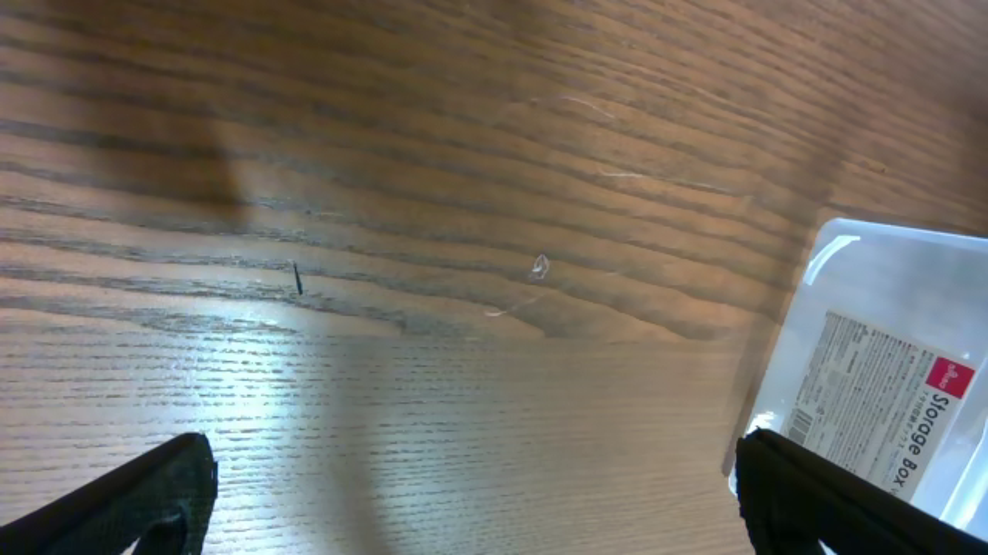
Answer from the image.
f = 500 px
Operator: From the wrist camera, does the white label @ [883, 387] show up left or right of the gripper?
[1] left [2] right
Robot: [2] right
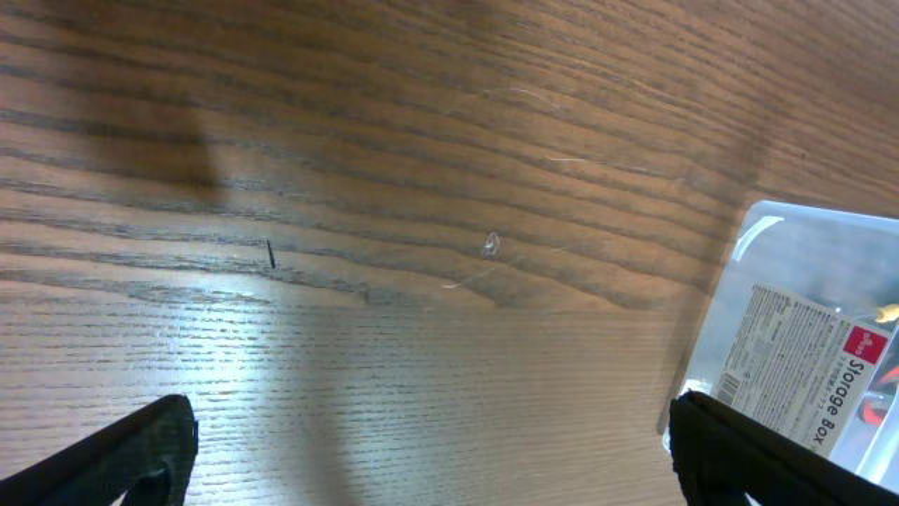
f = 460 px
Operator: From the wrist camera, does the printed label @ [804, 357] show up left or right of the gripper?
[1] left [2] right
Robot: [2] right
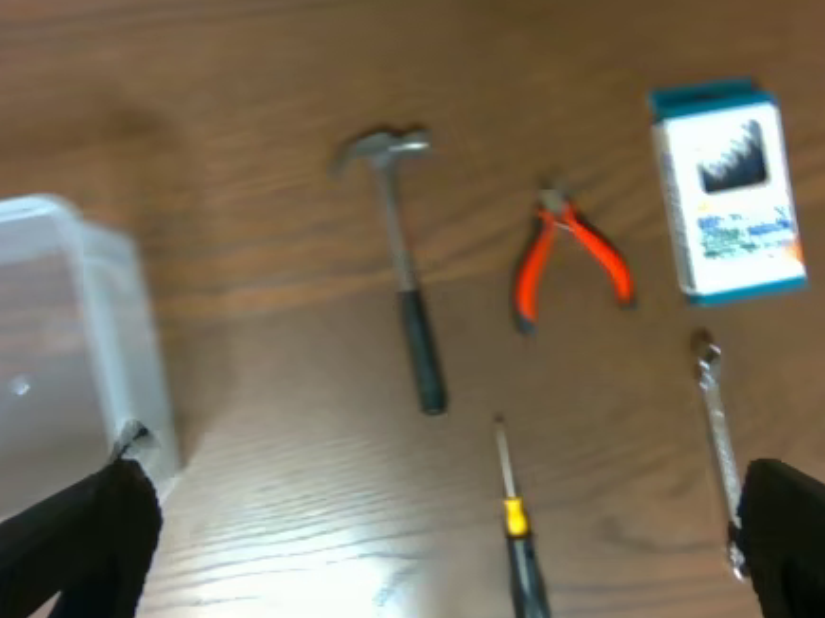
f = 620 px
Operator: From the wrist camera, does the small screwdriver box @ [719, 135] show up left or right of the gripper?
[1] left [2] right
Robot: [2] right
